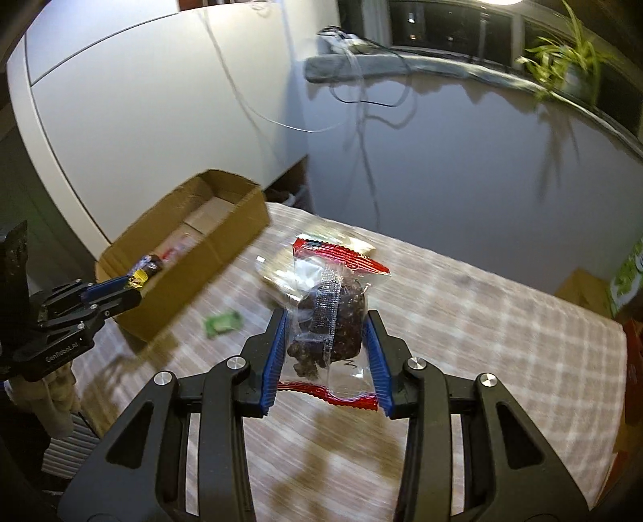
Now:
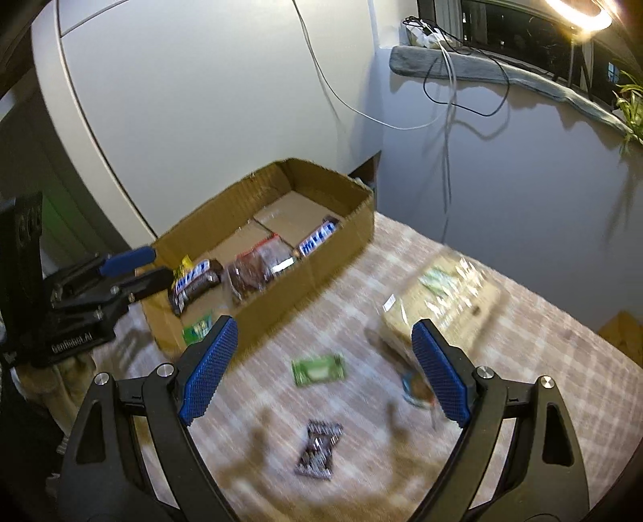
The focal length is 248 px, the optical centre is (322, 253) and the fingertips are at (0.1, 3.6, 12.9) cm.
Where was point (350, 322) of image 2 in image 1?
[246, 286]
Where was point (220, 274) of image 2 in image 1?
[158, 263]
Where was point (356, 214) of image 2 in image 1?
[245, 202]
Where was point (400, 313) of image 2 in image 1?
[269, 267]
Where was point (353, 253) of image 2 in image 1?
[253, 235]
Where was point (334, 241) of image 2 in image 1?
[228, 223]
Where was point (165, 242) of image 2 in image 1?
[118, 246]
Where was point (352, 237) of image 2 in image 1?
[246, 220]
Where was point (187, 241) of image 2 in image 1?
[135, 244]
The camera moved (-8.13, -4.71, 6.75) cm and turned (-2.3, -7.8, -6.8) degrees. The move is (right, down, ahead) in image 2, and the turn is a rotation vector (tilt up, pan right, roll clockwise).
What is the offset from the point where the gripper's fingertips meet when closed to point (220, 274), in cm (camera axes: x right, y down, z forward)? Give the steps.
Same point in image 1: (158, 263)
Lens distortion: too large to triangulate
Depth by eye ~ 27.3 cm
Right of the camera ~ -12.0 cm
Down from the camera ~ 2.5 cm
From the fingertips = (right, down, depth) - fingertips = (-12.0, 2.5, 27.3) - (0.1, 3.6, 12.9) = (-12.1, -1.1, 14.4) cm
Would the fingertips close on that exact spot? no
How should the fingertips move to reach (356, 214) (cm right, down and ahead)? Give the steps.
Same point in image 1: (245, 202)
Lens distortion: too large to triangulate
Depth by eye ~ 23.5 cm
Right of the camera = (x - centre x) * depth / focal length = (356 - 322) * 23.5 / 248 = 3.2 cm
Down from the camera = (y - centre y) * depth / focal length = (214 - 253) * 23.5 / 248 = -3.7 cm
From the fingertips = (right, down, depth) - fingertips = (3.2, -3.7, 23.5) - (0.1, 3.6, 12.9) = (3.1, -7.3, 10.6) cm
Would the fingertips close on that exact spot? no
